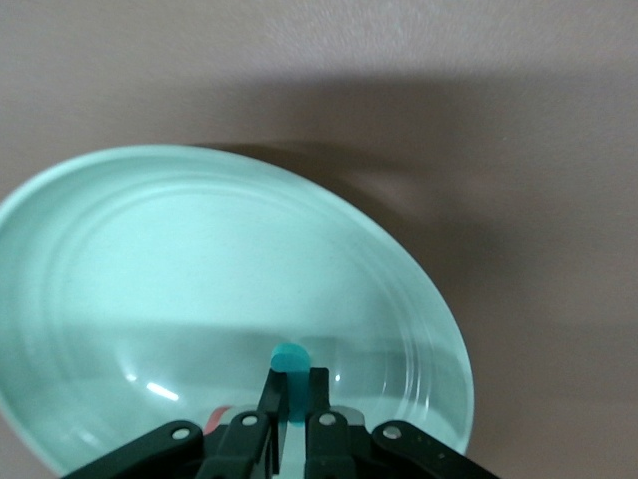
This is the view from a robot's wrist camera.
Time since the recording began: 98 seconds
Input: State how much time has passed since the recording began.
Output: 98 seconds have passed since the recording began.
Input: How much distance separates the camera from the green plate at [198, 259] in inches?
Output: About 5.9 inches
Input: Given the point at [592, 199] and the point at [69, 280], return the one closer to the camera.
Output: The point at [592, 199]
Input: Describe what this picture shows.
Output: A black gripper holds a small blue object over a pale mint-green dish resting on a plain brownish-grey surface.
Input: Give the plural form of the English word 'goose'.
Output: The plural of 'goose' is 'geese'.
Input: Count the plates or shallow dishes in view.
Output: There is one plate or shallow dish in view.
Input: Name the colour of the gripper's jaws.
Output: The gripper's jaws are black.
